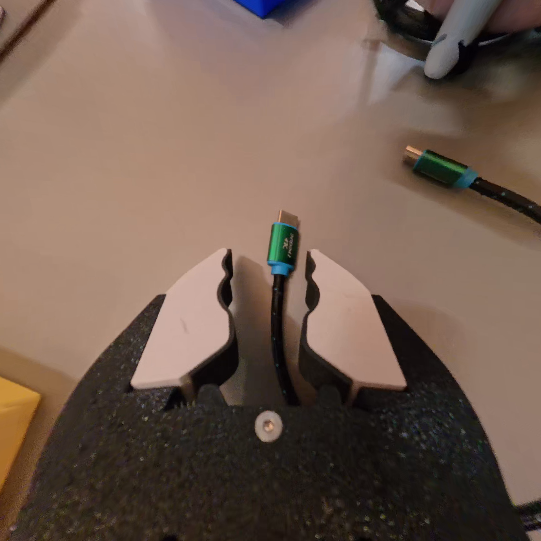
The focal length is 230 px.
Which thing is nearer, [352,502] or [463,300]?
[352,502]

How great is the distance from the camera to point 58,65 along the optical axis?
23.2cm

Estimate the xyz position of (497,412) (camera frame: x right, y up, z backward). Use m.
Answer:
(0.114, -0.072, -0.115)

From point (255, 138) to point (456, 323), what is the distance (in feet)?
0.601

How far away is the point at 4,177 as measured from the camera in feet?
0.674

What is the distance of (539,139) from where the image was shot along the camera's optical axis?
0.476 ft

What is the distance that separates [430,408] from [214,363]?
0.189ft

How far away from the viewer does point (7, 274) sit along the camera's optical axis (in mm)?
180

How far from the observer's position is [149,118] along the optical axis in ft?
0.648

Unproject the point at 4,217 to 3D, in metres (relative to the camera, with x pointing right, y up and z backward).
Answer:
(-0.228, 0.045, -0.194)

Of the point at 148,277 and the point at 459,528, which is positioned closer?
the point at 459,528

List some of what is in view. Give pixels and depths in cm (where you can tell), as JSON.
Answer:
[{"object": "limp braided cable", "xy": [279, 336]}, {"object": "table", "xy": [146, 175], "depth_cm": 18.4}, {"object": "green-shelled HDMI plug", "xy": [283, 248], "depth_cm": 14.1}]

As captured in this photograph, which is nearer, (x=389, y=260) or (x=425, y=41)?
(x=389, y=260)

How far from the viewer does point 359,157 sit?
16.1 cm

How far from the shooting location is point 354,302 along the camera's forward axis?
88 millimetres

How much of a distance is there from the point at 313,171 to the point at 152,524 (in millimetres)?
177

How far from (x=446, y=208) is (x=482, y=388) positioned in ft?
0.339

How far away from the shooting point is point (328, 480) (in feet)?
0.137
